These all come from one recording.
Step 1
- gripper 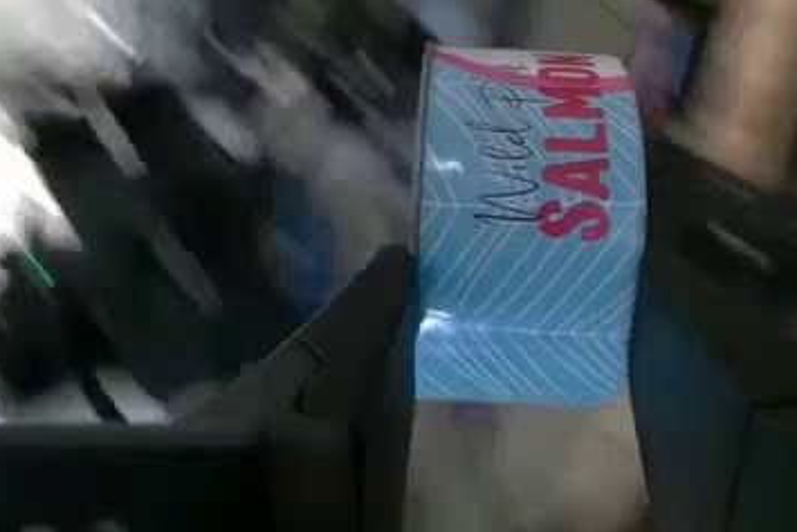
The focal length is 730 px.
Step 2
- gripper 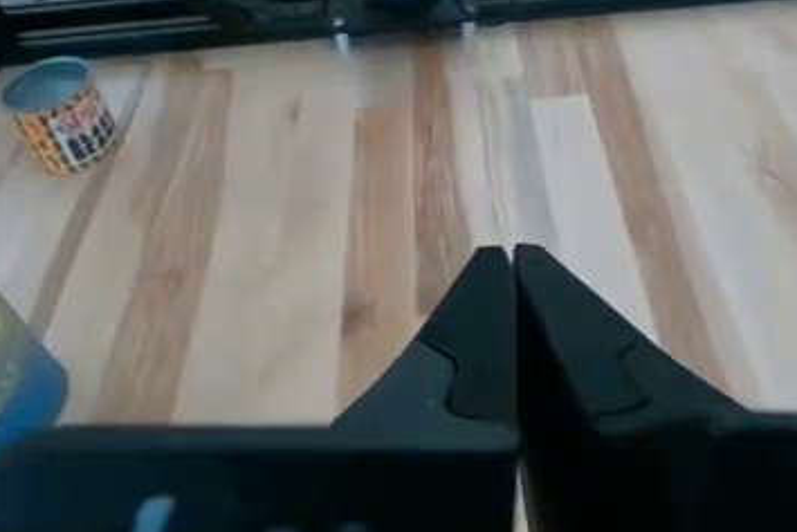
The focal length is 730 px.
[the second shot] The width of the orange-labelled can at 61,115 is six centimetres.
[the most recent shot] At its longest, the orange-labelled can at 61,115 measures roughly eight centimetres.
